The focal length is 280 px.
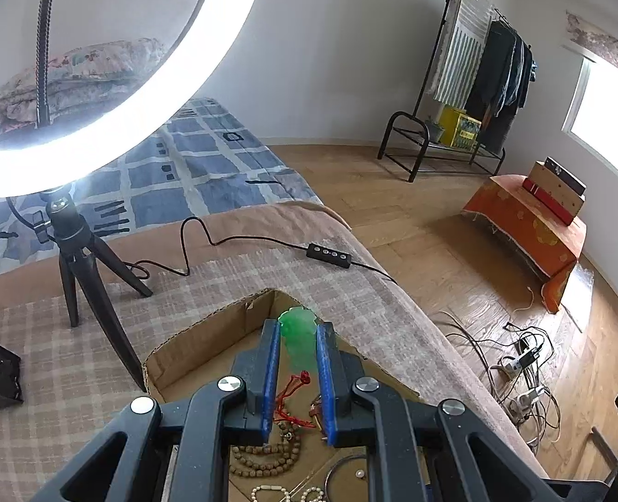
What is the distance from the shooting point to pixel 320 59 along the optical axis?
1.394 m

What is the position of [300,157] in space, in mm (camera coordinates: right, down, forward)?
(-47, -535, 1569)

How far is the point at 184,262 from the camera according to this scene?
1.223ft

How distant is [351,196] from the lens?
4.368 ft

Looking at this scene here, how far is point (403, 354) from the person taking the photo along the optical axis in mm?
329

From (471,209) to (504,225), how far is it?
22.5 cm

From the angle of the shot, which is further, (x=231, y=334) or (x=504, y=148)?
(x=504, y=148)

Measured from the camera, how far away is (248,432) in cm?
6.4

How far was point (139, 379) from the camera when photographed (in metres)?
0.228

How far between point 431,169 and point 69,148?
217.0cm

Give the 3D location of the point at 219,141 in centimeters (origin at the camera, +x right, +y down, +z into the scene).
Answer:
(-26.7, -33.3, 78.5)

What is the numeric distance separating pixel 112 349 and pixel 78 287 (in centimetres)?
11.9

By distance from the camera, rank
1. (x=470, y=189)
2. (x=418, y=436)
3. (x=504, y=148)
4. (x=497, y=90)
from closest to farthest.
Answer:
(x=418, y=436) → (x=497, y=90) → (x=470, y=189) → (x=504, y=148)

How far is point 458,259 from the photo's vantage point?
1.139m

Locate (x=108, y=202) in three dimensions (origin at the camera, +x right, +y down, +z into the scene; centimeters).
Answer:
(-40.3, -10.1, 46.3)

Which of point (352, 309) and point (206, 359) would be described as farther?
point (352, 309)

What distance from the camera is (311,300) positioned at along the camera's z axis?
372 millimetres

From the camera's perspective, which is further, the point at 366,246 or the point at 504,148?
the point at 504,148

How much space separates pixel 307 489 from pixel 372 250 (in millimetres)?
909

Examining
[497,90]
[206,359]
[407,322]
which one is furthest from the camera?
[497,90]

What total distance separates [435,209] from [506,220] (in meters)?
0.420

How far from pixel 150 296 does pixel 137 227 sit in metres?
0.171

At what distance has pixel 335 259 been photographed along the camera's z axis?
430 millimetres
